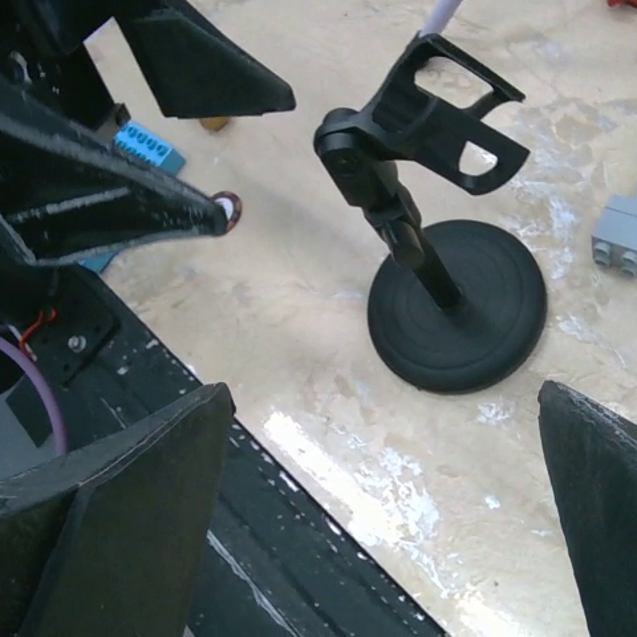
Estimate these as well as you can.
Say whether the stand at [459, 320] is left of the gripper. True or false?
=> false
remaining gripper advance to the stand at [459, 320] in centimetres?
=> ~16.4 centimeters
